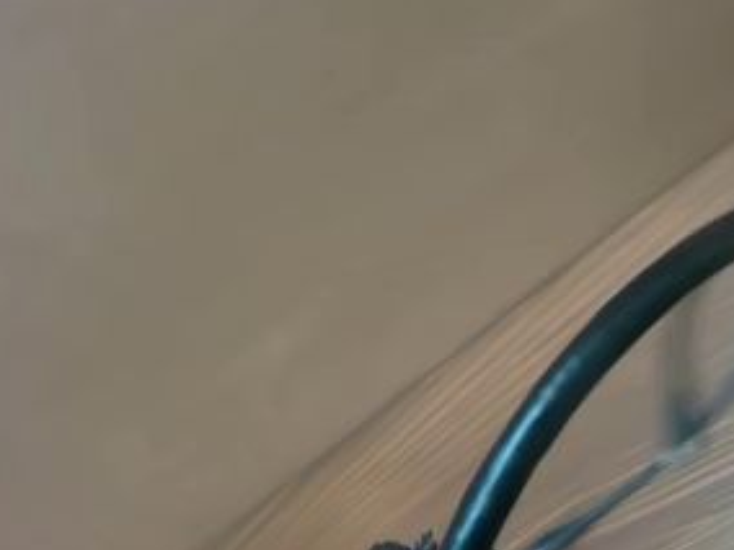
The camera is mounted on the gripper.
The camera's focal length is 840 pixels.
Prompt: Tell me the distance from the camera to the point at (277, 533). Roughly is fine.
Response: 0.64 m.

Prompt: Tell me if the point at (63, 6) is farther away than the point at (192, 362). Write 1 for yes and 0 for no.
Response: 0

Prompt: Let me know the depth of the point at (153, 138). Roughly is fine.
Response: 0.39 m.

Prompt: Distance from the point at (63, 6) to the point at (153, 138)? Roughly is fine.
Response: 0.07 m.

Prompt: Would you say the point at (73, 58) sits under 0.2 m away from the camera? Write 1 for yes and 0 for no.
Response: 0

